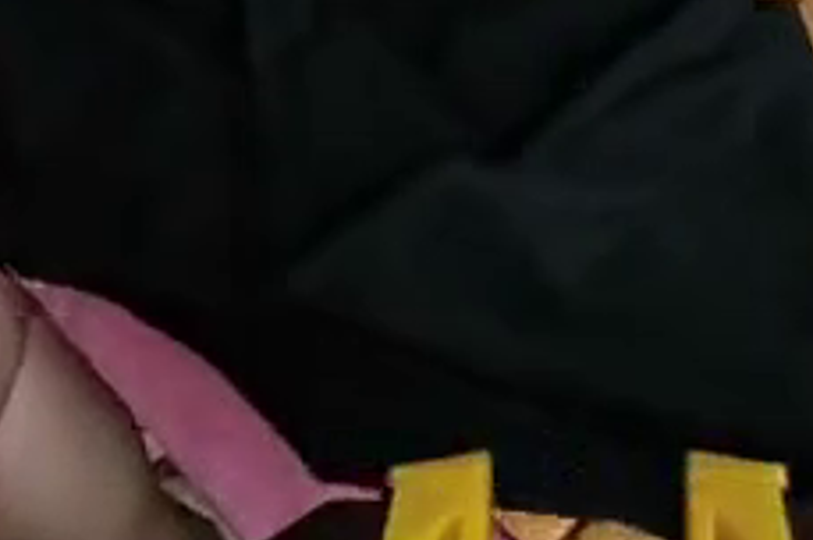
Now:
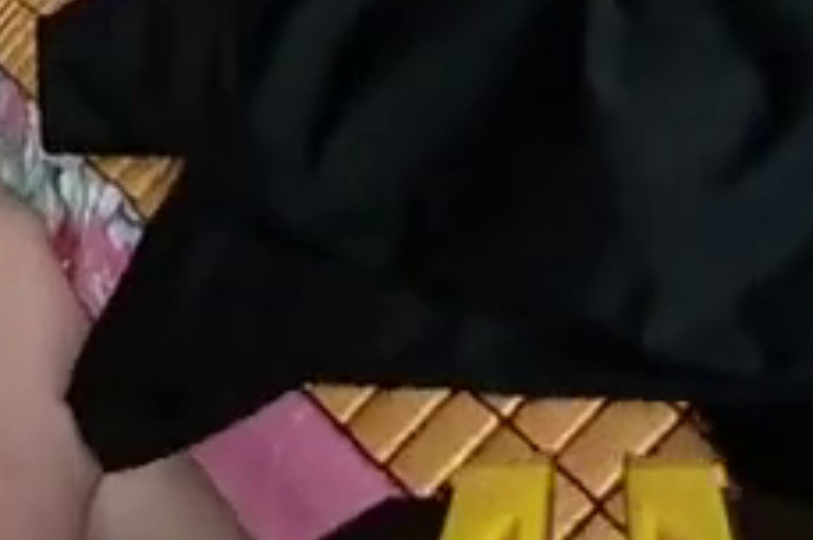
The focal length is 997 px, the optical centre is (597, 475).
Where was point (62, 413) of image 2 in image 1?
out of view
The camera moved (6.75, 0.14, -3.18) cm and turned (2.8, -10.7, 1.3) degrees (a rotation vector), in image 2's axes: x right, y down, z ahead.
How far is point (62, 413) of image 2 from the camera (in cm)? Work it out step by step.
Match in image 1: out of view, so can't triangulate
Depth ≈ 50.9 cm
